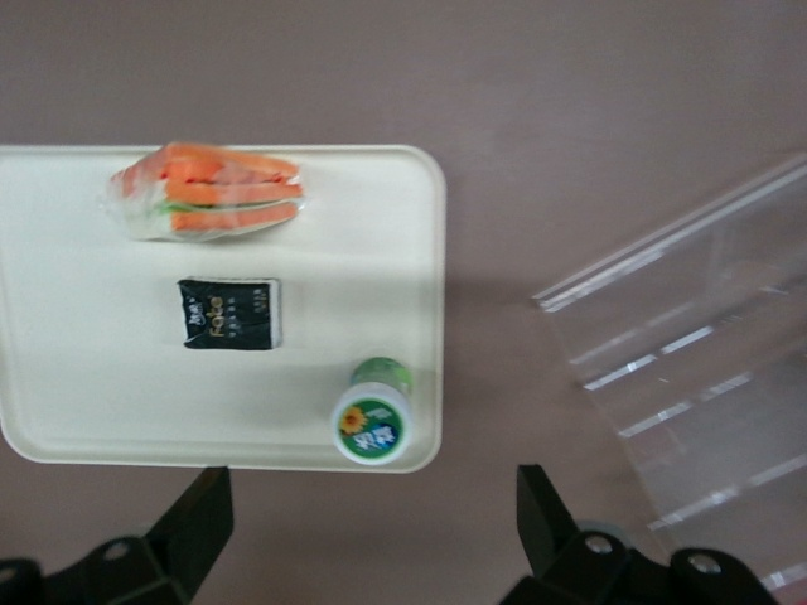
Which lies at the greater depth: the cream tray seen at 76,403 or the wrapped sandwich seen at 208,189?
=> the cream tray
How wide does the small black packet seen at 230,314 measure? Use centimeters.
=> approx. 7.2 centimeters
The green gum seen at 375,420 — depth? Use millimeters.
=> approx. 325 millimeters
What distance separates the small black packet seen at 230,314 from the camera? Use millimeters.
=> approx. 369 millimeters
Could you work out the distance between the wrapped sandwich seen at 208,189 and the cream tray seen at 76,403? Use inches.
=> approx. 10.3 inches
